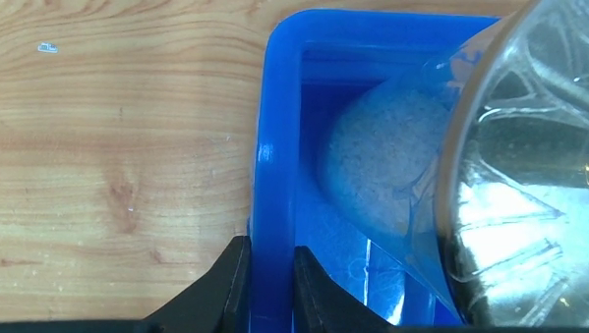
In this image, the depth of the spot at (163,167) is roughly 205 millimeters.
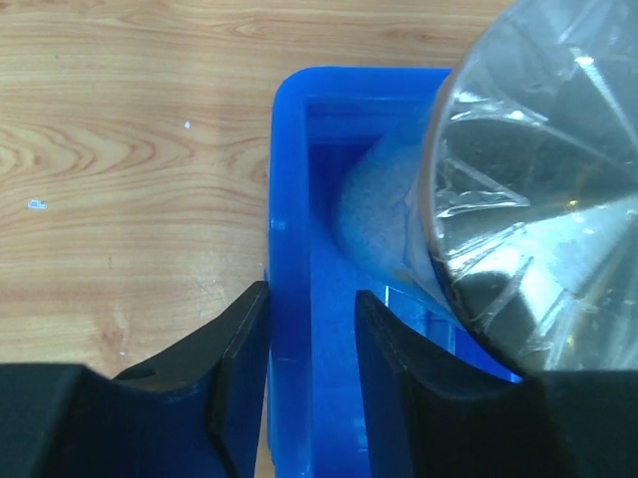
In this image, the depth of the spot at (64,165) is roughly 208 millimeters.
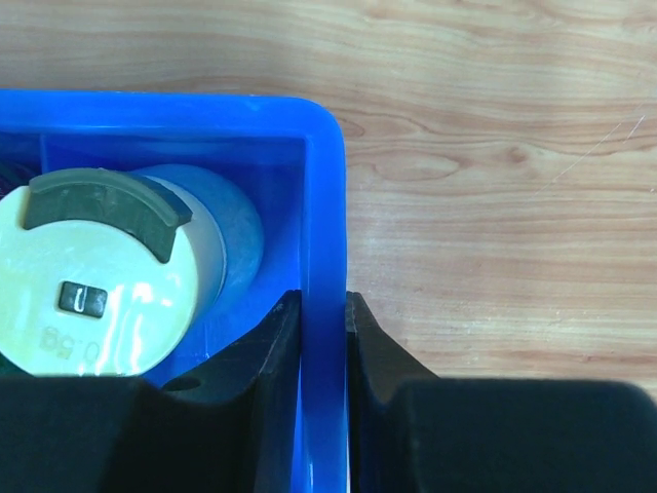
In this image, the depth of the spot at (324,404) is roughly 123 millimeters.
